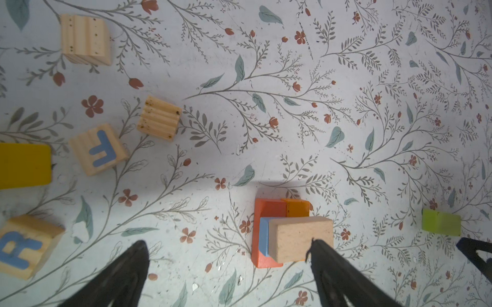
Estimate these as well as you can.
- To move the plain natural-wood cube @ (x=159, y=116) farther from the middle of the picture, which way would it have to go, right or left?
- left
- Splitting the image with a vertical line between the plain natural-wood cube @ (x=159, y=116) and the plain rectangular wood block @ (x=293, y=232), is the plain rectangular wood block @ (x=293, y=232) in the right or left part?
- right
- Treated as a south-up map, would the plain rectangular wood block @ (x=293, y=232) lie to the south of the plain natural-wood cube @ (x=159, y=116)?
- no
